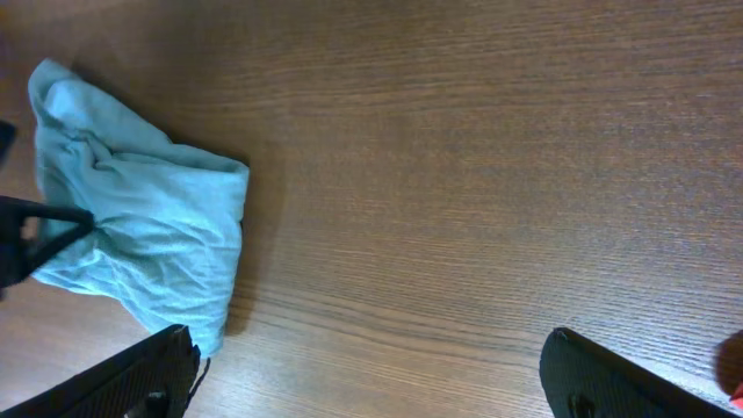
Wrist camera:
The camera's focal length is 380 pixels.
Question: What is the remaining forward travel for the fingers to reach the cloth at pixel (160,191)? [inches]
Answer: Still 7.6 inches.

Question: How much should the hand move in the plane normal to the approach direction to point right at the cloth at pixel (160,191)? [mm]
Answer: The in-plane displacement from the gripper axis to the cloth at pixel (160,191) amounts to 161 millimeters to the left and 37 millimeters down.

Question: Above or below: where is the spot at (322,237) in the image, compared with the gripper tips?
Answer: The spot at (322,237) appears above the gripper tips in the image.

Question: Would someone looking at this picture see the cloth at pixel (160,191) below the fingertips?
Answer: No.

